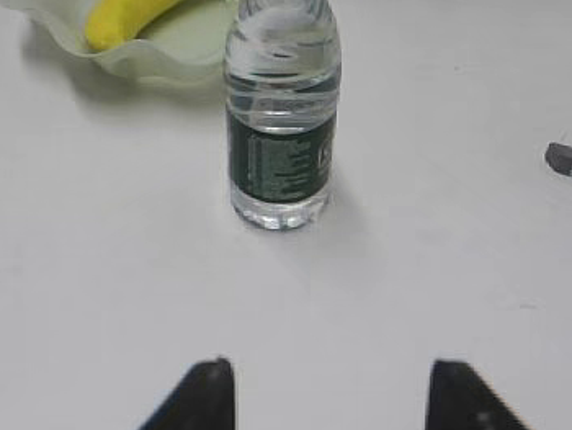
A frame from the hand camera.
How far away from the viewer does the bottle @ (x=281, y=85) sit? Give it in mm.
It's 373 millimetres away.
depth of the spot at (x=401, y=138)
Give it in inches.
Its depth is about 19.9 inches.
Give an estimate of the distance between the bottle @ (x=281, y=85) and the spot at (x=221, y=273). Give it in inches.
That's roughly 4.5 inches.
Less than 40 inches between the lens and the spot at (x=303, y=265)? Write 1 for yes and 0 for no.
1
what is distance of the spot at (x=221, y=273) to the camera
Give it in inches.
Looks like 17.0 inches.
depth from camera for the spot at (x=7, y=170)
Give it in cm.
About 47.6 centimetres.
